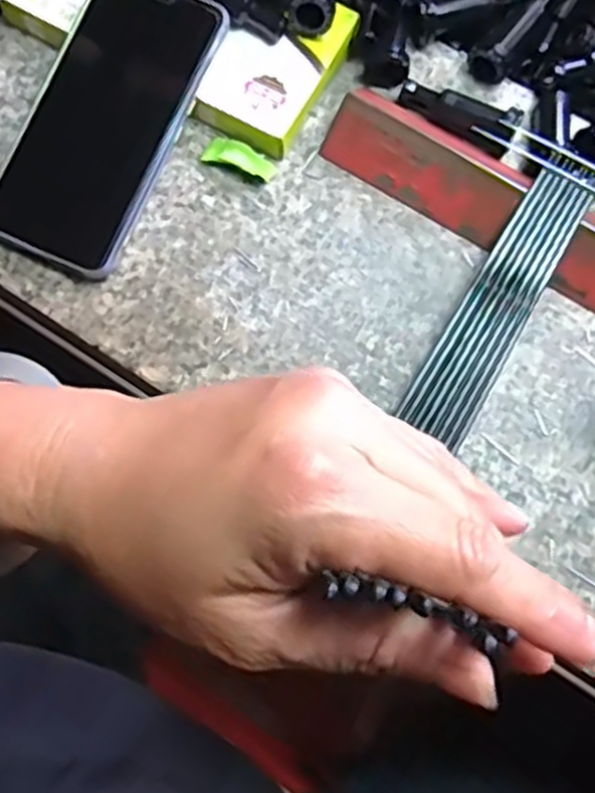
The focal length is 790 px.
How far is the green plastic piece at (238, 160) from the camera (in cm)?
41.9
